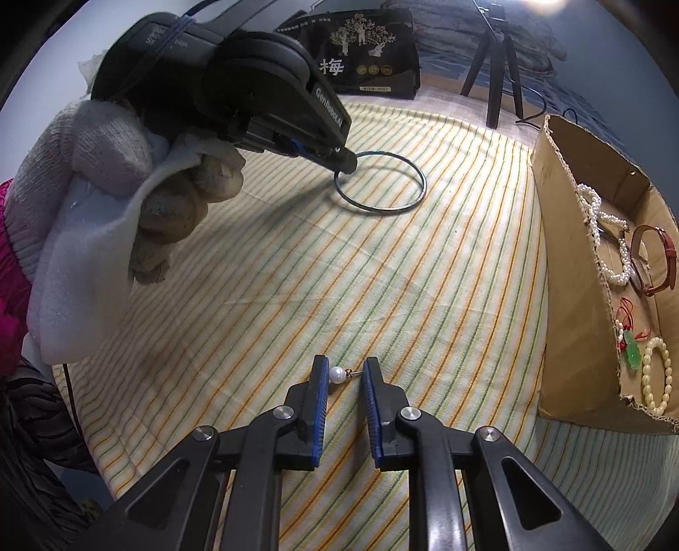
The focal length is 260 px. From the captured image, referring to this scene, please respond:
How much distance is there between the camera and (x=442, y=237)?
0.520 ft

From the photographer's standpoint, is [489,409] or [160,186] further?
[489,409]

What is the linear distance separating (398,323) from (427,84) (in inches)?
17.81

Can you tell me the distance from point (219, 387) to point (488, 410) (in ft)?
0.471

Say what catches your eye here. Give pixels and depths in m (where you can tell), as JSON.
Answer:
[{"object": "pearl necklace", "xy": [611, 237]}, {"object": "bangle", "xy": [403, 208]}, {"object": "pearl earring", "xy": [338, 374], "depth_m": 0.120}, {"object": "cardboard box", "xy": [569, 297]}, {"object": "green pendant", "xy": [632, 352]}, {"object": "red strap", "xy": [662, 259]}]

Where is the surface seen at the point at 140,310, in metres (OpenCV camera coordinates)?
(-0.161, 0.012, 0.164)

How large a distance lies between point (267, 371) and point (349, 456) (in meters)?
0.061

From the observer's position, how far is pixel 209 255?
0.584ft

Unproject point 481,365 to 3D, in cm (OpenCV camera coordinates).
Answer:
(7.2, 3.6, 11.8)

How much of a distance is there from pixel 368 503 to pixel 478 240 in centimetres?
16.6

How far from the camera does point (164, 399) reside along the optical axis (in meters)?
0.128

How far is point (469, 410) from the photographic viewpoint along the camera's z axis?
108mm

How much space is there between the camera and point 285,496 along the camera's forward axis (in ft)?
0.322

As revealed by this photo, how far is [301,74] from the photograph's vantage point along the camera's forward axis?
7.1cm

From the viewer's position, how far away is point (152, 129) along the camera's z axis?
6.6 cm

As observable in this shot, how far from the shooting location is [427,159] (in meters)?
0.204

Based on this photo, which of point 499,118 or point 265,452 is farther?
point 499,118

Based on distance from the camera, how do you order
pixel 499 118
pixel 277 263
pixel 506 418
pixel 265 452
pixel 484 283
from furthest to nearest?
1. pixel 499 118
2. pixel 277 263
3. pixel 484 283
4. pixel 506 418
5. pixel 265 452
